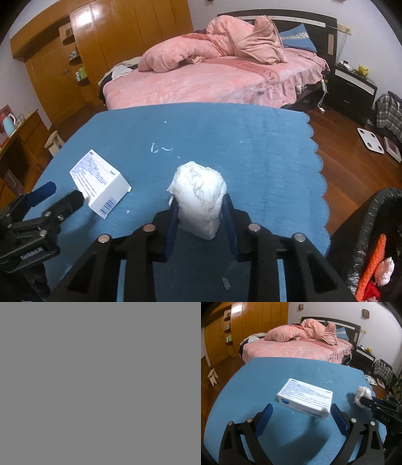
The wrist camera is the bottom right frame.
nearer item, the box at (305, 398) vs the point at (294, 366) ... The box at (305, 398).
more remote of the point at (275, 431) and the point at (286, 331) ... The point at (286, 331).
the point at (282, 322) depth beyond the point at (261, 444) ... 2.312 meters.
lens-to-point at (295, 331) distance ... 0.740 meters.
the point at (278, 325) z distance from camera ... 2.395 meters.
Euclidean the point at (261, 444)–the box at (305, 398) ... 0.126 meters.
